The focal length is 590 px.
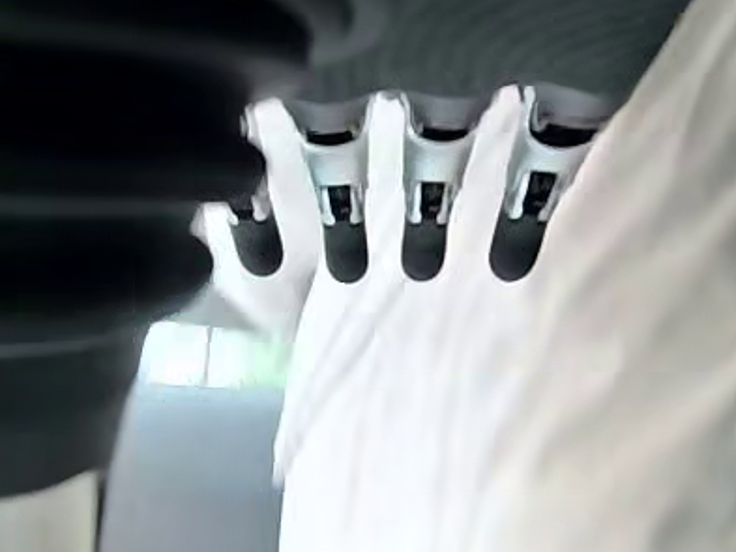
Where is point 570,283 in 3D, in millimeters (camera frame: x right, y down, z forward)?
(93, 5, 278)

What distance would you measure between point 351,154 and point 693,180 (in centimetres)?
19.4

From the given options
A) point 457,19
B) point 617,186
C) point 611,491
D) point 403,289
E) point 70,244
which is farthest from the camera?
point 403,289

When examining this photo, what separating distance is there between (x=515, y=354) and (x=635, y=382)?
5.3cm

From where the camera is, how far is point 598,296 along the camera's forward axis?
0.271 meters

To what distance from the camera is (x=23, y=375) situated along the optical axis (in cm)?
6.1

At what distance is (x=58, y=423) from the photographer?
65 millimetres

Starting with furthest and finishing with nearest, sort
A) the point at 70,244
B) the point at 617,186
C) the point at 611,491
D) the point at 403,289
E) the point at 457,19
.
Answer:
the point at 403,289 > the point at 617,186 > the point at 611,491 > the point at 457,19 > the point at 70,244

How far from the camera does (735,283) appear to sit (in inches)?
10.35

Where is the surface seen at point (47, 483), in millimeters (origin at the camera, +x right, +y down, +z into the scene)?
(-39, 25, 67)

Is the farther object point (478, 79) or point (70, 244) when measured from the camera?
point (478, 79)

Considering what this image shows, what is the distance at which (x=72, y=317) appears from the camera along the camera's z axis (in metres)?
0.060

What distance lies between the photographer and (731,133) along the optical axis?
288 mm

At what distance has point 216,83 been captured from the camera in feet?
0.225

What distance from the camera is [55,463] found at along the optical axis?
67mm

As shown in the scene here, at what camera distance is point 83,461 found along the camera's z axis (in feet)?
0.232

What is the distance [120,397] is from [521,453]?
8.88 inches

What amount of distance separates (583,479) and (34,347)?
0.789ft

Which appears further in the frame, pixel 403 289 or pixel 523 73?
pixel 403 289

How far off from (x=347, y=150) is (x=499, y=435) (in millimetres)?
174

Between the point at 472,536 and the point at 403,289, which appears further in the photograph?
the point at 403,289

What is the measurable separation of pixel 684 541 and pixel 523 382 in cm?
9.1

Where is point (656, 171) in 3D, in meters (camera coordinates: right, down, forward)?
(0.129, -0.045, 0.282)
